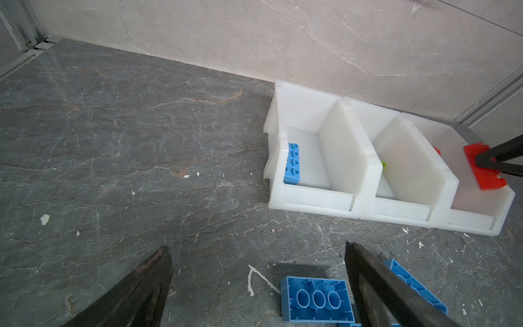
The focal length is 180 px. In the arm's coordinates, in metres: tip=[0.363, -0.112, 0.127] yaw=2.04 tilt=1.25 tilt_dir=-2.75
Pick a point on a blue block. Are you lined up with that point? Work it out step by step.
Blue block: pixel (315, 299)
Where the gripper would land, going straight down: (231, 300)
Gap right in the image ≈ 0.077 m
Gap up in the image ≈ 0.000 m
Image right, in the arm's axes = (cos(yaw), sin(yaw)) = (cos(2.04), sin(2.04)) = (-0.452, 0.892)
Image up, in the arm's axes = (-sin(yaw), cos(yaw)) = (-0.892, -0.452)
Move = gap right × image right + gap up × image up = 0.077 × (-0.452, 0.892) + 0.000 × (-0.892, -0.452) = (-0.035, 0.069) m
Goal = tip + move = (0.363, -0.112) + (-0.035, 0.069) = (0.328, -0.043) m
Length of the move = √((-0.035)² + 0.069²) = 0.077 m
Lined up (within 0.02 m)? 0.077 ≥ 0.02, so no
